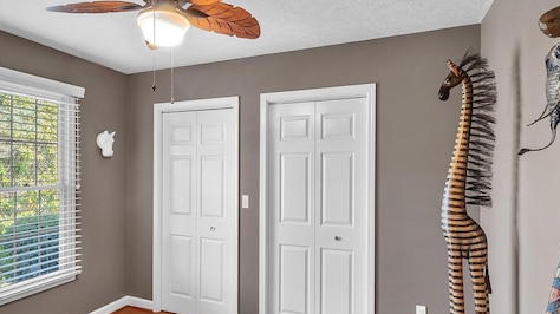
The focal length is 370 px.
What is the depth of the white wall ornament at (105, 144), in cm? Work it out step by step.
Edges: (105, 130), (105, 158)
True size ≈ 27.0 cm
Size in the image = 158 − 130 = 28 px
Depth = focal length × true size ÷ size in the image = 370 × 27.0 ÷ 28 = 356.8 cm
